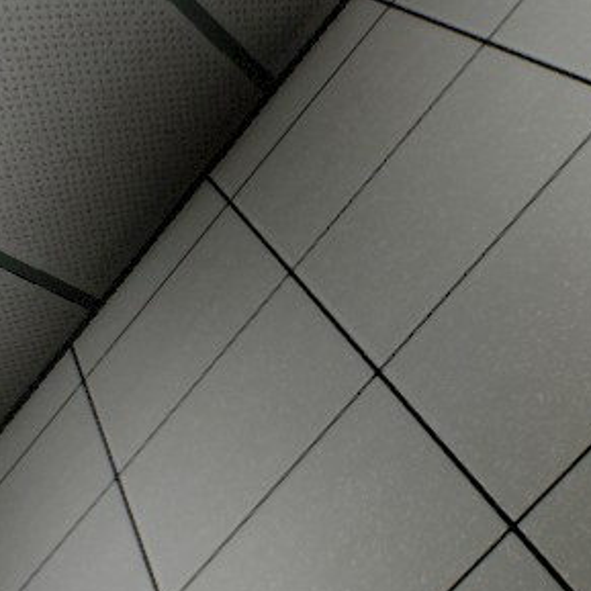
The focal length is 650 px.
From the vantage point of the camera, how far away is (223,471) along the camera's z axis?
1708mm

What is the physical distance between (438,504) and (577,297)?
50 cm

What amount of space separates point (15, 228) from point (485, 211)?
1.51 m

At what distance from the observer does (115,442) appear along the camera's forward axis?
6.83 feet

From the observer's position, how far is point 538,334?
128cm

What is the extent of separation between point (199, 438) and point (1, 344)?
98 cm

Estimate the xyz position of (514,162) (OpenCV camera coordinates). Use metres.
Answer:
(0.52, -0.31, 1.52)

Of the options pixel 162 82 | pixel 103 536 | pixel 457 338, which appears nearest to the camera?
pixel 457 338

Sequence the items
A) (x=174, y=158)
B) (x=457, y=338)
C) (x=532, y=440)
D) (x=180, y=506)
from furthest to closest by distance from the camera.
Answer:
(x=174, y=158) → (x=180, y=506) → (x=457, y=338) → (x=532, y=440)

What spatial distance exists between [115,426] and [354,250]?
978mm

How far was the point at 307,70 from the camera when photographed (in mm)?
2292

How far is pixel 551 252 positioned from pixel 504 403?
0.34m

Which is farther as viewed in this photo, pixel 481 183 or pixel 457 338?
pixel 481 183

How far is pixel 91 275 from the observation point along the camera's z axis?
7.91 ft

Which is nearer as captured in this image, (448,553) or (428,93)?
(448,553)

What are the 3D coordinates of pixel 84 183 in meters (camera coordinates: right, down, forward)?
(-0.67, -0.36, 2.24)

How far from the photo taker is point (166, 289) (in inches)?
89.6

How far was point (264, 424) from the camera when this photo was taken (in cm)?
168

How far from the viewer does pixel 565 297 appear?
4.20ft

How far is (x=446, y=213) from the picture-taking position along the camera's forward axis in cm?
159

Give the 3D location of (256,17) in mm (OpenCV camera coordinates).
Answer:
(-111, -884, 2196)

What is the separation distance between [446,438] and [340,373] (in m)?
0.36

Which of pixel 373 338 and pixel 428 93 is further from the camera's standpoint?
pixel 428 93
